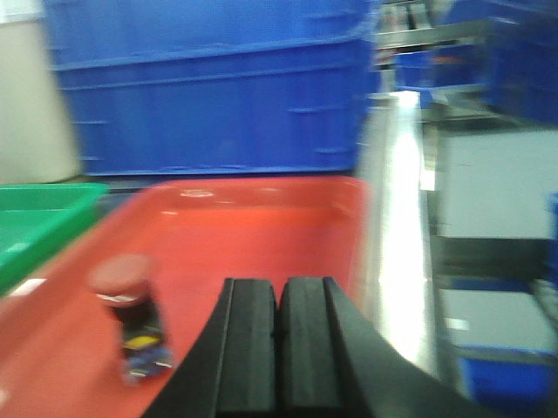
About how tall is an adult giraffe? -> An adult giraffe is usually about 4.5 to 5.5 metres tall.
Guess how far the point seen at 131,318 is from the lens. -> 10.0 inches
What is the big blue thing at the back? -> A plastic bin or crate
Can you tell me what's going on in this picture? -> A dark gripper points toward a red bin holding a small container with a reddish-brown lid, with blue and green bins and metal rails around it.
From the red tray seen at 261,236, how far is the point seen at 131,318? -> 7.0 inches
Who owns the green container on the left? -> I can't tell from the photo
